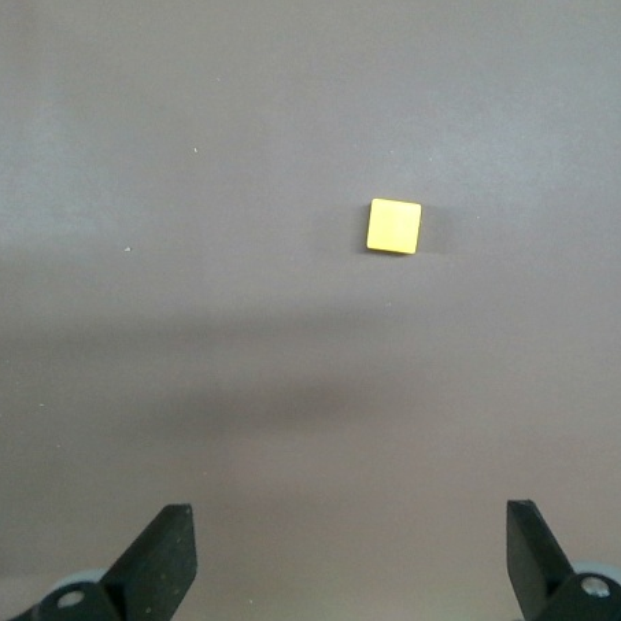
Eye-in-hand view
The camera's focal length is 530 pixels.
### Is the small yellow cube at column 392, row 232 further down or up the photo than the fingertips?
up

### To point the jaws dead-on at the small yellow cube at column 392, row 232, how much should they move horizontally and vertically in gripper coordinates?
2.2 centimetres right; 10.2 centimetres up

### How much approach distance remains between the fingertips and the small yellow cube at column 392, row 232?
40.3 centimetres

